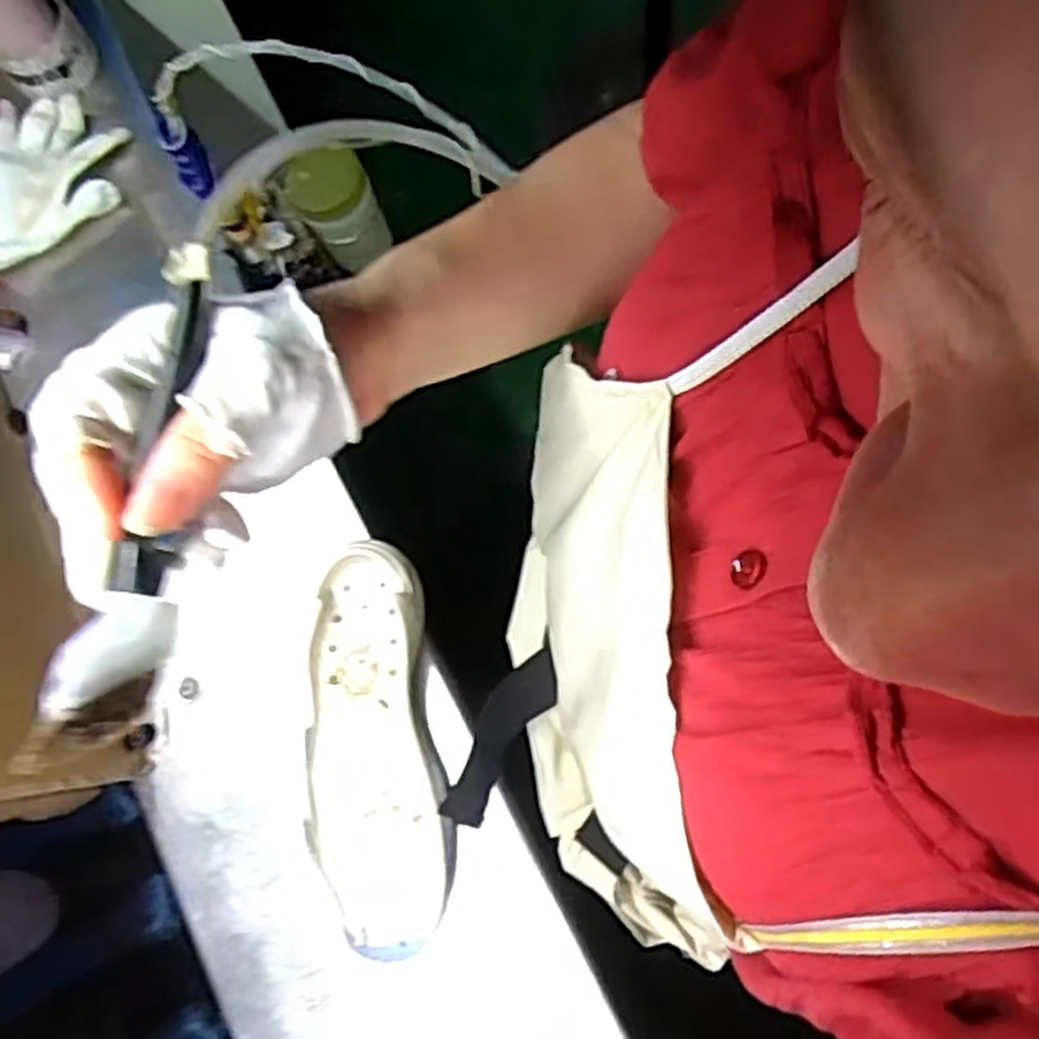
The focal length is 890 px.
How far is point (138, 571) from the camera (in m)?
0.276
